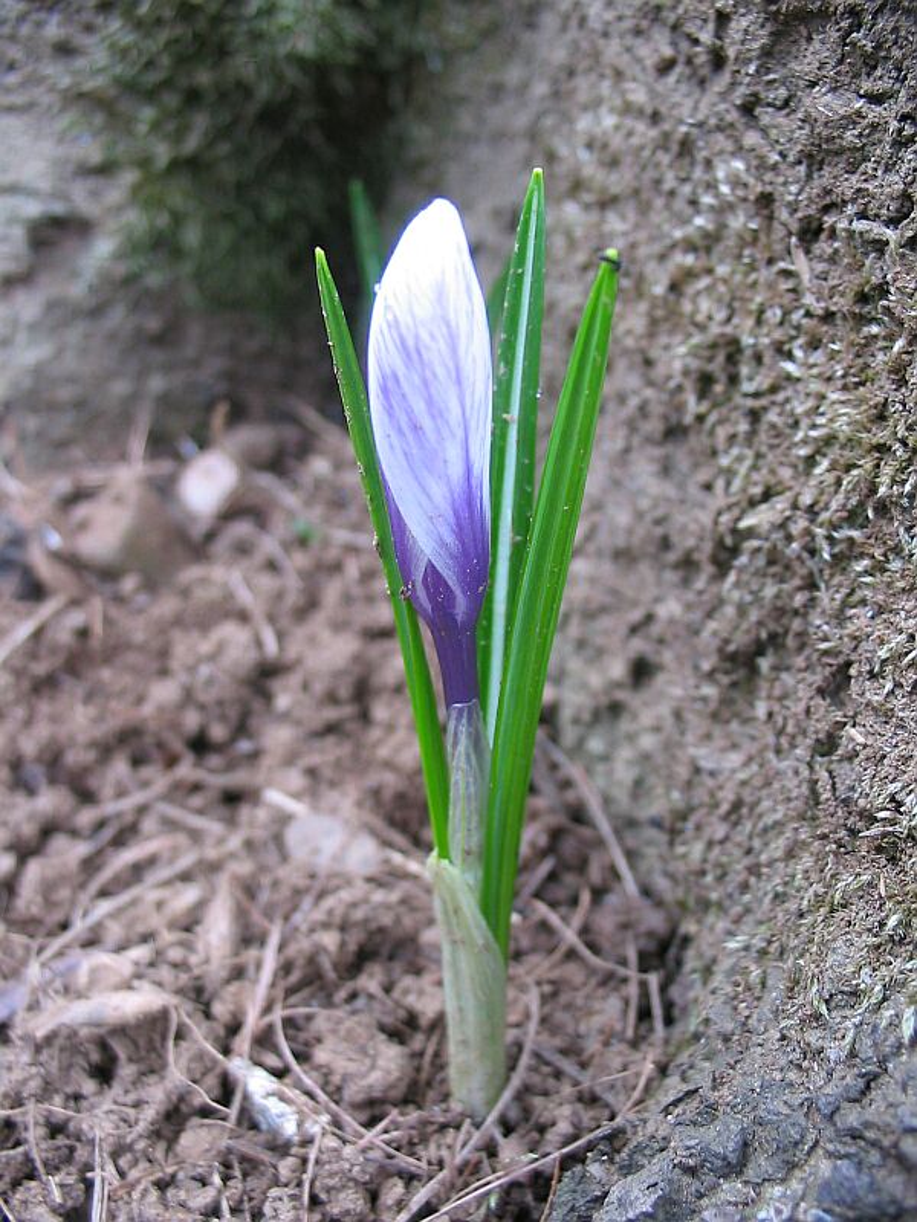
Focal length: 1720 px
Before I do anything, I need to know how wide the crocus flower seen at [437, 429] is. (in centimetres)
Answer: A gripper closing on the crocus flower seen at [437, 429] needs an opening of about 0.9 centimetres.
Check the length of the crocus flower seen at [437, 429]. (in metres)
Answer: The maximum extent of the crocus flower seen at [437, 429] is roughly 0.041 metres.
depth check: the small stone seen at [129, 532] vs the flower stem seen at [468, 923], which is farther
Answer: Of the small stone seen at [129, 532] and the flower stem seen at [468, 923], the one with the larger depth is the small stone.
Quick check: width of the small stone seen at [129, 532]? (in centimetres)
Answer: The breadth of the small stone seen at [129, 532] is about 1.4 centimetres.
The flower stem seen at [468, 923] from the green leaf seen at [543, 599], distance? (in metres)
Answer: The flower stem seen at [468, 923] and the green leaf seen at [543, 599] are 0.032 metres apart.
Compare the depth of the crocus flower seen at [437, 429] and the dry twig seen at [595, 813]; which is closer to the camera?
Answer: In the depth comparison of the crocus flower seen at [437, 429] and the dry twig seen at [595, 813], the closer one is the crocus flower.
